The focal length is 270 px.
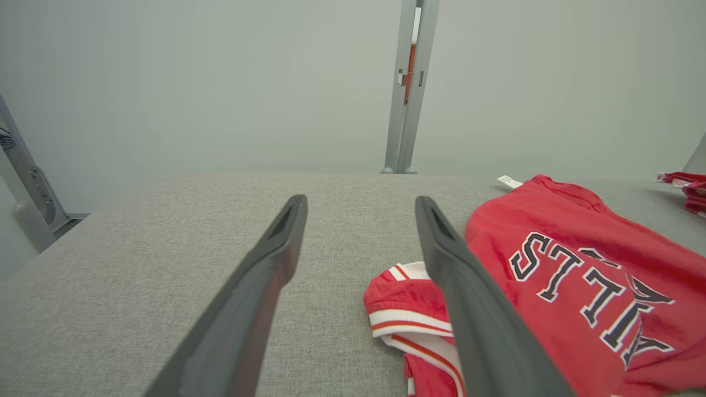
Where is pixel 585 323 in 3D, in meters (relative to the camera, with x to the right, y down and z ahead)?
(0.166, 0.095, 0.184)

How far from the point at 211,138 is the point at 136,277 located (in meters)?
0.529

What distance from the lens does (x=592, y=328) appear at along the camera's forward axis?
18.0cm

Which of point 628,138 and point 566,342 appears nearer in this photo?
point 566,342

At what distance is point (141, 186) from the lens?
0.413 m

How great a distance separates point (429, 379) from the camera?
164mm

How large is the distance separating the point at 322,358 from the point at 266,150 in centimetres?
61.7

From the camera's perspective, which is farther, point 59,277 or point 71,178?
point 71,178

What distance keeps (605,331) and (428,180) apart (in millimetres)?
288

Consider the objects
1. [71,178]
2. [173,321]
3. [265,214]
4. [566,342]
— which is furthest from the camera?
[71,178]

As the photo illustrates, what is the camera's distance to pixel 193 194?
0.373 meters

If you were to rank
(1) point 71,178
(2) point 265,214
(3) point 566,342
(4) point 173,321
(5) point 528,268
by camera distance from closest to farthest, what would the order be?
(3) point 566,342 → (4) point 173,321 → (5) point 528,268 → (2) point 265,214 → (1) point 71,178

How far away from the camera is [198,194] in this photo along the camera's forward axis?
1.213 feet

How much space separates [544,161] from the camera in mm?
790

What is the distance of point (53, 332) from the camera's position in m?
0.194

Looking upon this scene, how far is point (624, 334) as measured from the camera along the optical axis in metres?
0.175

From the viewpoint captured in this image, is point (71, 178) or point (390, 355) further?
point (71, 178)

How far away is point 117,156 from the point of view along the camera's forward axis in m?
0.702

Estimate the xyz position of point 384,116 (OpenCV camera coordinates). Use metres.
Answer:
(0.086, -0.192, 0.697)

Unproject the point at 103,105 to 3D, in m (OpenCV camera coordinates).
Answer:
(-0.605, -0.207, 0.635)

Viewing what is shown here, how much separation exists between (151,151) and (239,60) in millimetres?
348

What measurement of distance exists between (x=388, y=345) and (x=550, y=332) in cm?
11.4

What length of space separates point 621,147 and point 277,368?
3.555ft
